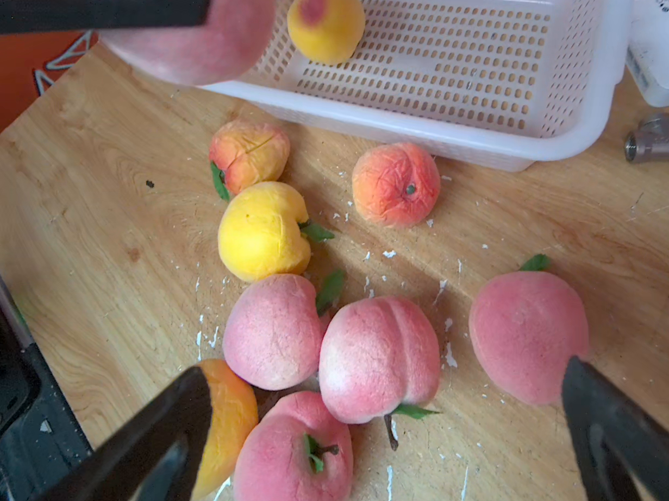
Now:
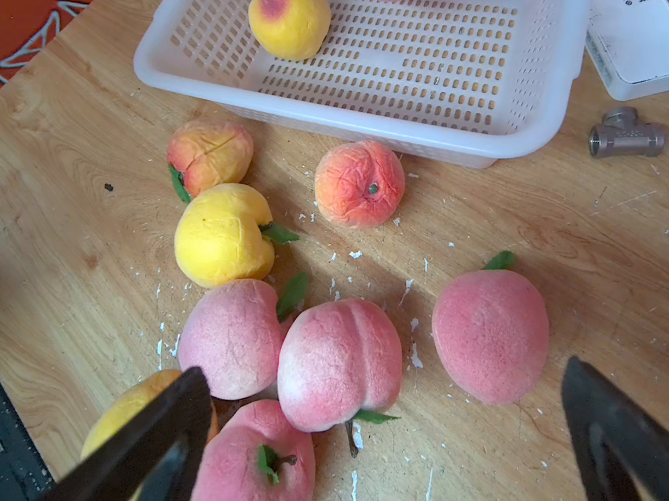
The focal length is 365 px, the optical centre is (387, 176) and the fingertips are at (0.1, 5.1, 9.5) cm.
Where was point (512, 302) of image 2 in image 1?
[552, 302]
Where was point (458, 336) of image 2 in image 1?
[499, 335]
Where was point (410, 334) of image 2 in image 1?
[444, 334]
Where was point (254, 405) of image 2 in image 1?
[295, 396]
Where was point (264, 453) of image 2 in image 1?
[307, 442]
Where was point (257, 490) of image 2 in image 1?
[302, 477]
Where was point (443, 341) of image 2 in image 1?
[482, 339]
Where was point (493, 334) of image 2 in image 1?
[535, 333]
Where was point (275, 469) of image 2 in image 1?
[318, 457]
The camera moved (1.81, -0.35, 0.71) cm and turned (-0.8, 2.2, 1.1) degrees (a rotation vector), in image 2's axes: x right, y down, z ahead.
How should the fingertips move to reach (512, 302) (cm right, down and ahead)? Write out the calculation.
Match in image 1: (552, 302)
Lens distortion: small
Without the rotation = (552, 302) rotated by (0.8, -2.2, -1.1) degrees = (537, 291)
Shift in x = 537 - 512 = 25 px
Pixels from centre = 537 - 387 = 150 px
Depth = (focal length · move right - pixels from centre · move ahead) / shift = (365 · 1.81 - 150 · 0.71) / 25 = (660.65 - 106.5) / 25 = 554.15 / 25 = 22.2 cm
Right of the camera ≈ 7.6 cm
Down from the camera ≈ 7.1 cm
Offset = (right, down, depth) - fingertips = (7.6, 7.1, 22.2) - (0.1, 5.1, 9.5) = (7.5, 2.0, 12.7) cm
Is that point where the fingertips would close? no
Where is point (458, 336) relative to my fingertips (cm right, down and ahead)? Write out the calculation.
Match in image 1: (499, 335)
Lens distortion: small
Without the rotation = (499, 335) rotated by (0.8, -2.2, -1.1) degrees = (486, 325)
Shift in x = 486 - 458 = 28 px
Pixels from centre = 486 - 387 = 99 px
Depth = (focal length · move right - pixels from centre · move ahead) / shift = (365 · 1.81 - 99 · 0.71) / 28 = (660.65 - 70.29) / 28 = 590.36 / 28 = 21.1 cm
Right of the camera ≈ 4.1 cm
Down from the camera ≈ 8.6 cm
Offset = (right, down, depth) - fingertips = (4.1, 8.6, 21.1) - (0.1, 5.1, 9.5) = (4.0, 3.5, 11.6) cm
Is that point where the fingertips would close? no
